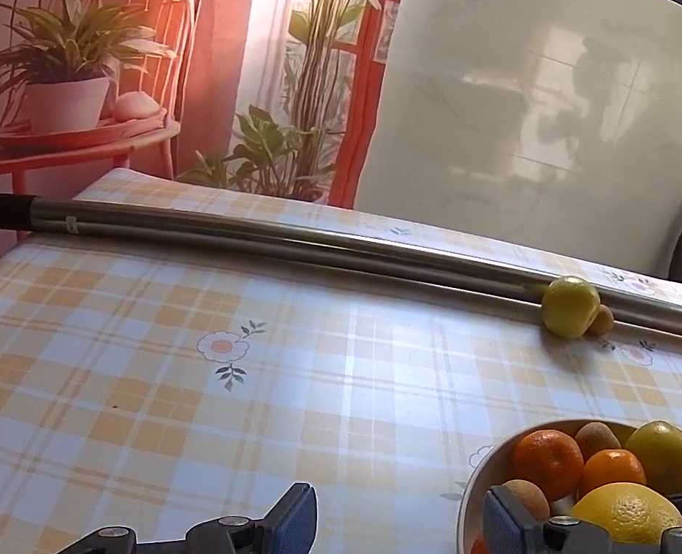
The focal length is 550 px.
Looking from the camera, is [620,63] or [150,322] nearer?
[150,322]

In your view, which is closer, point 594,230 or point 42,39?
point 42,39

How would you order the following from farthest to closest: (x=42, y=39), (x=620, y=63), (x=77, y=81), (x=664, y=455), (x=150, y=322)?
(x=620, y=63) → (x=77, y=81) → (x=42, y=39) → (x=150, y=322) → (x=664, y=455)

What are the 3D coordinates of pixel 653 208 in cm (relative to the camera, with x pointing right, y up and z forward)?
(95.5, 24.6, 150.0)

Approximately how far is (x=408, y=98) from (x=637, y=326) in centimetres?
110.9

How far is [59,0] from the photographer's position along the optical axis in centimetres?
66.5

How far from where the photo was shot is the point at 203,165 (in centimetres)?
101.4

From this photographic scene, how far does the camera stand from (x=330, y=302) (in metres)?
0.389

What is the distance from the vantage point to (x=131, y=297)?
1.162 ft

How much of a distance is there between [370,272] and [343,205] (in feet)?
3.020

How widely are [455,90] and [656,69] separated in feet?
1.975

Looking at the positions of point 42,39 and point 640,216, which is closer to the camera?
point 42,39

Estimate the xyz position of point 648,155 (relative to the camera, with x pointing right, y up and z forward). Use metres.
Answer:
(0.898, 0.399, 1.431)

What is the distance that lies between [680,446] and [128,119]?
2.904 feet

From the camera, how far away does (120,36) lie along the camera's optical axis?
76.8cm

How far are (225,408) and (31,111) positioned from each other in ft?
2.286

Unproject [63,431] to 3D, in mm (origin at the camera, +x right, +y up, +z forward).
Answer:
(-141, -71, 241)

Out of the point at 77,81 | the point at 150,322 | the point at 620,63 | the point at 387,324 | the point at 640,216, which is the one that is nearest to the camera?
the point at 150,322

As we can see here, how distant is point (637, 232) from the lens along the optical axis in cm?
153.8

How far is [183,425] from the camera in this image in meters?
0.262

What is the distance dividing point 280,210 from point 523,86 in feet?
3.654

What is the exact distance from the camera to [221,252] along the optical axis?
42.4 centimetres

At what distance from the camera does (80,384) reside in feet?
0.897
